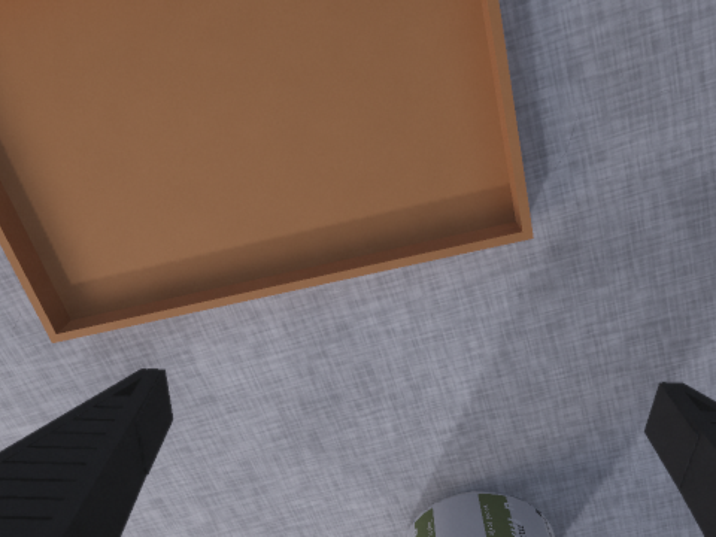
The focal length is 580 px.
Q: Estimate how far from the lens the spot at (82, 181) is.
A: 21.9 cm.
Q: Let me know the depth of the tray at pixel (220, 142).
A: 21.1 cm.
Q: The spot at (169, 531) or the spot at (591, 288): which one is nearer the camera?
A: The spot at (591, 288).
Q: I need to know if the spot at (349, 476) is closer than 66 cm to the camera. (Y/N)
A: Y.
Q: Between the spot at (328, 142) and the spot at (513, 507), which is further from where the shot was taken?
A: The spot at (513, 507).
